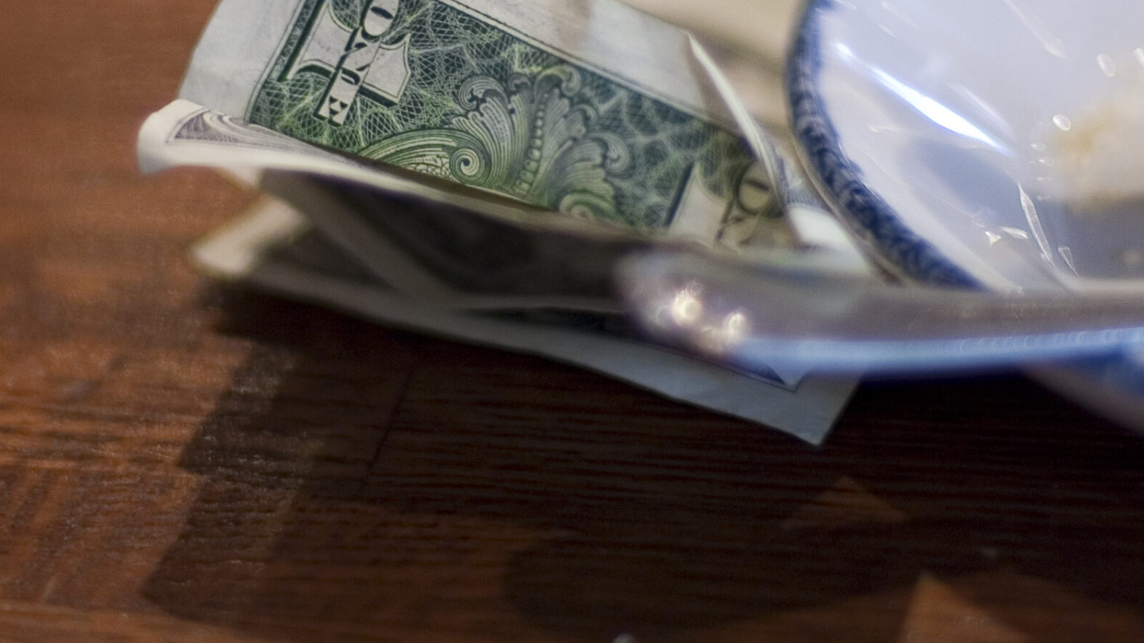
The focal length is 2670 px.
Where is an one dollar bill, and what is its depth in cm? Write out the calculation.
Location: (477, 136)
Opposite edges: (217, 9), (849, 380)
Size in pixels = √((849 − 217)² + (380 − 9)²) = 733 px
True size ≈ 6.9 cm
Depth = focal length × true size ÷ size in pixels = 2670 × 6.9 ÷ 733 = 25.1 cm
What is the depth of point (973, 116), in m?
0.269
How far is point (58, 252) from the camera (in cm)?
27.1
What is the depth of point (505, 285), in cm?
25.3
